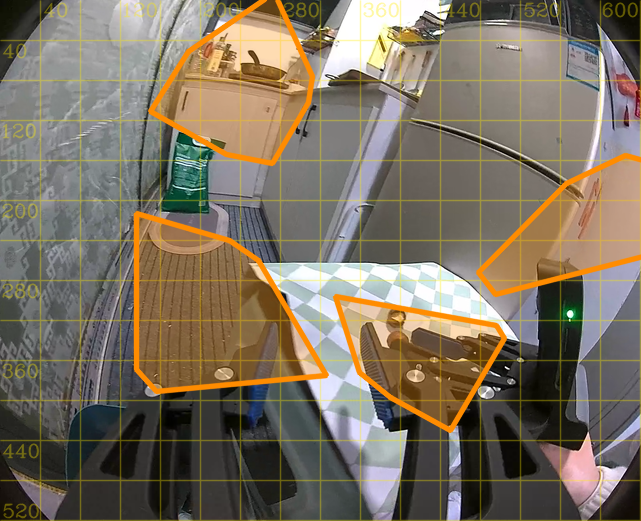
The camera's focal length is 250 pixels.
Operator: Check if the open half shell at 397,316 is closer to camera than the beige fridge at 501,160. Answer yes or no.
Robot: Yes
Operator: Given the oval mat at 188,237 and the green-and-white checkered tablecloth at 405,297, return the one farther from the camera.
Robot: The oval mat
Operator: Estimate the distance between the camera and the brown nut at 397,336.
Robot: Approx. 20.5 centimetres
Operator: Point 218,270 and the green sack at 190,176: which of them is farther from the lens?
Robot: The green sack at 190,176
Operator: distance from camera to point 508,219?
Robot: Approx. 27.7 centimetres
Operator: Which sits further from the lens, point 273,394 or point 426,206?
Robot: Point 426,206
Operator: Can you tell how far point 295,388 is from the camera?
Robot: Approx. 16.1 centimetres
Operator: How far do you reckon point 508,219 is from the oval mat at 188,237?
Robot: Approx. 112.2 centimetres
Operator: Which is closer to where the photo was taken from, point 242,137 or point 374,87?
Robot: Point 374,87
